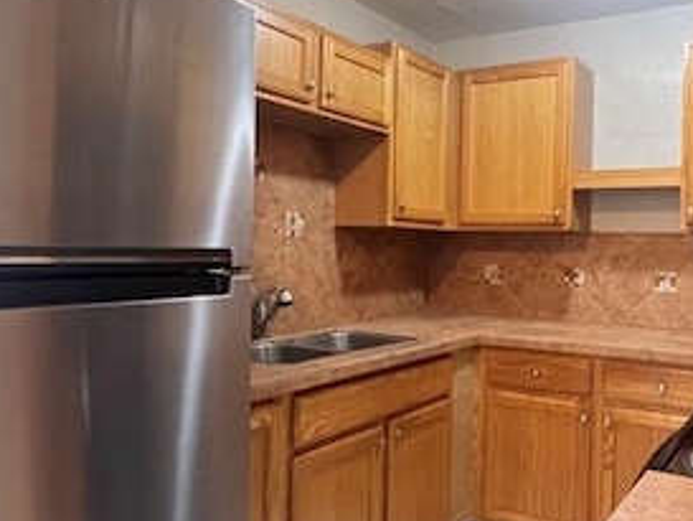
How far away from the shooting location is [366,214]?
8.78 feet

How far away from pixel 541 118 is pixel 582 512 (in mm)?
1638

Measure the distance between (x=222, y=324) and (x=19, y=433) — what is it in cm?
35

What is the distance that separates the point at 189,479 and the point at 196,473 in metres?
0.02

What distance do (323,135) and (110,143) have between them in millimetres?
1731

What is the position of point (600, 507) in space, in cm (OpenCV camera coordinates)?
(96, 92, 216)

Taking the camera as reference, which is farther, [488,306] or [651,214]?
[488,306]

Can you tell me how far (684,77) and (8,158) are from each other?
2.27m

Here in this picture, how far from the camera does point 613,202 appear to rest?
267 cm

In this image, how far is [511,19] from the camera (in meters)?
2.83

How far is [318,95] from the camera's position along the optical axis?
7.36ft

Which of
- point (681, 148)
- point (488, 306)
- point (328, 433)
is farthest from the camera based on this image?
point (488, 306)

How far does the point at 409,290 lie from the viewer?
10.4 feet

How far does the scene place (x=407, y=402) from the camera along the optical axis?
2.16 metres

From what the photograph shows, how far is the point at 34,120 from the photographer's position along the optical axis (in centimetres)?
96

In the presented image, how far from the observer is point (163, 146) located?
43.7 inches

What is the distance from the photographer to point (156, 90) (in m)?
1.09

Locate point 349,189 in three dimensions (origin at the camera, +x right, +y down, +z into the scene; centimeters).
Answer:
(5, -30, 273)

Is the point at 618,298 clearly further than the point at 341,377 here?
Yes

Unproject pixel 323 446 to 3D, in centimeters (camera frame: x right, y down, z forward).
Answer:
(-4, 54, 186)

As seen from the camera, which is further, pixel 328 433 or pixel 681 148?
pixel 681 148

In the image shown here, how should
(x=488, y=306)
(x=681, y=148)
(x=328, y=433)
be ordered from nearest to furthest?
(x=328, y=433), (x=681, y=148), (x=488, y=306)

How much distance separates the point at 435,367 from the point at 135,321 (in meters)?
1.42
